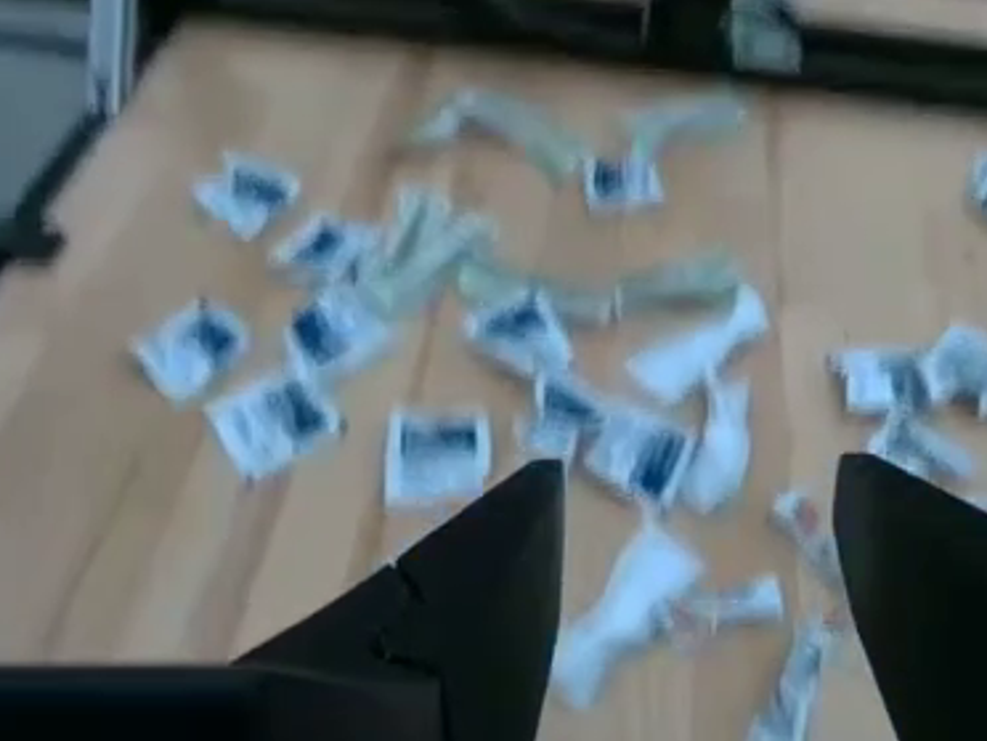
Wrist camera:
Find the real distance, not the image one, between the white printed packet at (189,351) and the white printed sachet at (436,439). 13.8 centimetres
